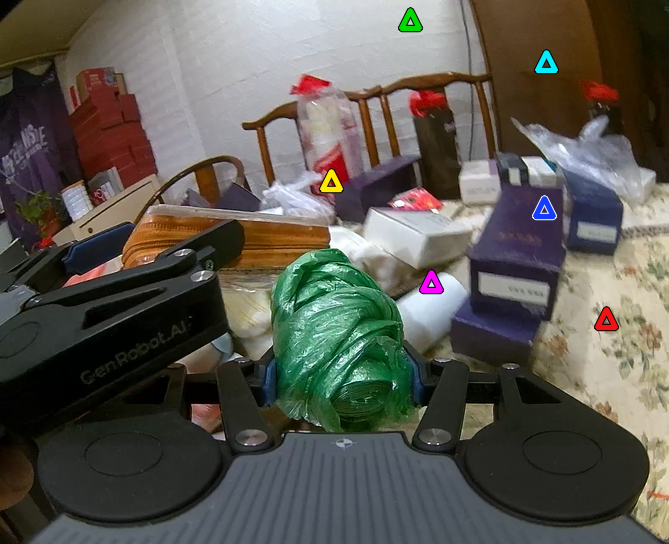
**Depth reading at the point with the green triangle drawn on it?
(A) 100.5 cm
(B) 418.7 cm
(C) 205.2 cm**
A

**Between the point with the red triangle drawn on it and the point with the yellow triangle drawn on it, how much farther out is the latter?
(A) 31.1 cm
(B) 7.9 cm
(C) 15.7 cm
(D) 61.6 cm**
A

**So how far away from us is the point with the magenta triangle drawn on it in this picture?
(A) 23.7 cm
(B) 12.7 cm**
A

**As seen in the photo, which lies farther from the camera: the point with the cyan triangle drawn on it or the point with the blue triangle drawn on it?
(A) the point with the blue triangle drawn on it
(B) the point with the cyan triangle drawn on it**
B

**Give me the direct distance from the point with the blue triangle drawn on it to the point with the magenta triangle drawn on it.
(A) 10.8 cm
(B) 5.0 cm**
A

